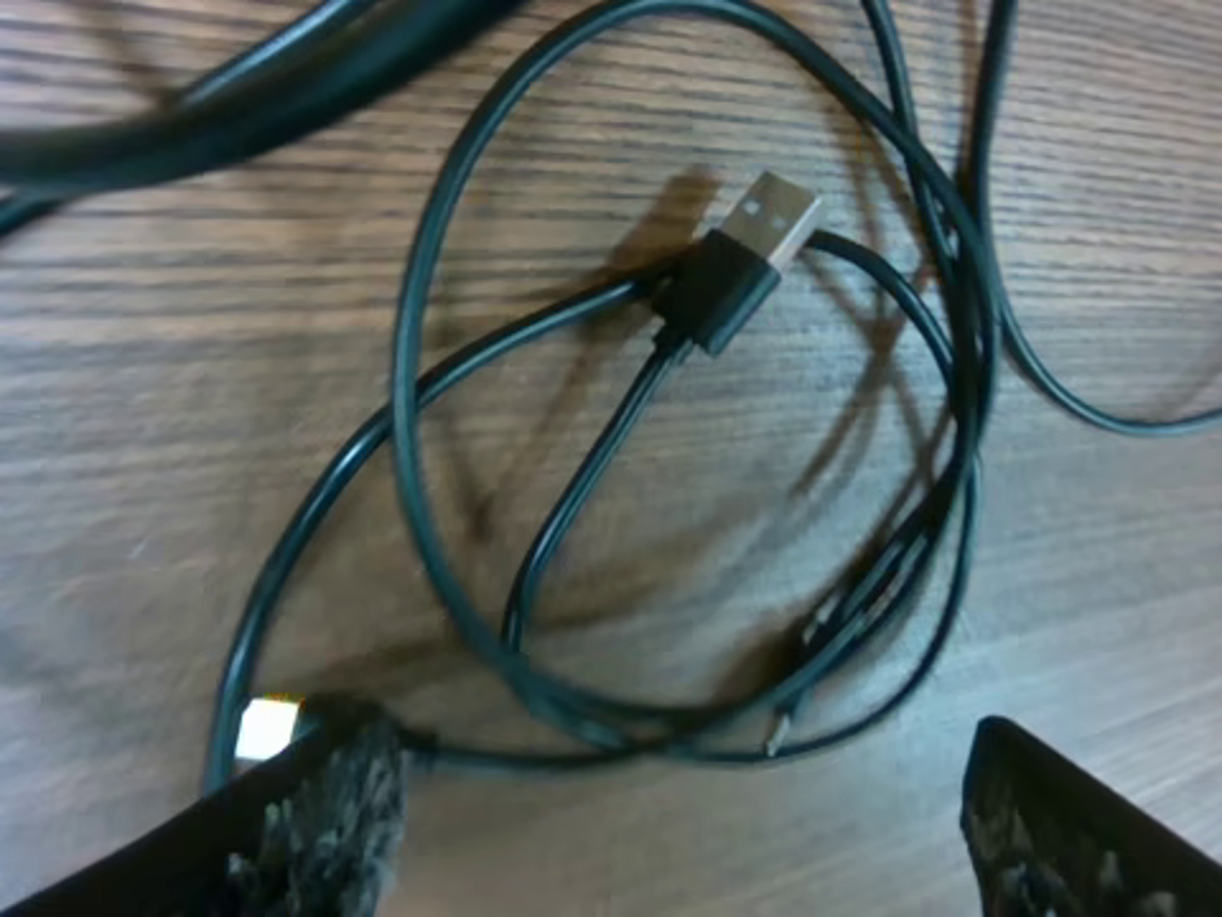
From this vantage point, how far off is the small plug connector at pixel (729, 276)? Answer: 5.0 inches.
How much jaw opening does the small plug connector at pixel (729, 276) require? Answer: roughly 0.6 inches
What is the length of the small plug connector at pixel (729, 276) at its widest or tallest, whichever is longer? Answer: 1.2 inches or so.
